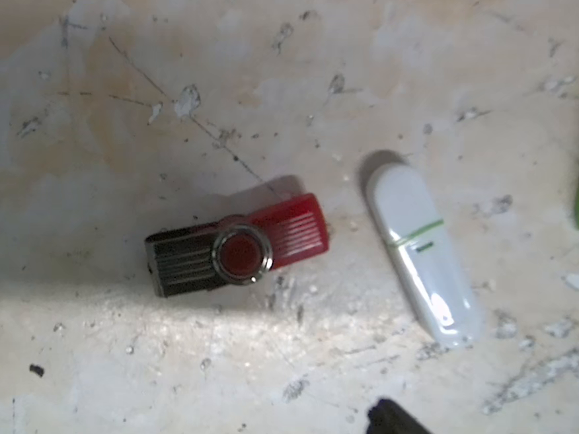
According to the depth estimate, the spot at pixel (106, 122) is 12.8cm from the camera.
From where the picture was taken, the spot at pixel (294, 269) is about 15.3cm away.
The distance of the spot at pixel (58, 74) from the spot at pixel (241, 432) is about 12.8cm.
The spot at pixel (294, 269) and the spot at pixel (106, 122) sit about 7.5cm from each other.
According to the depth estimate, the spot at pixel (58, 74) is 12.1cm from the camera.
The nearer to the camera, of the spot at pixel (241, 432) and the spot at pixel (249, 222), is the spot at pixel (249, 222).
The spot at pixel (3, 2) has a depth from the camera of 11.3cm.
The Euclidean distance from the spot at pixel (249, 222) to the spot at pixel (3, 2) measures 9.9cm.
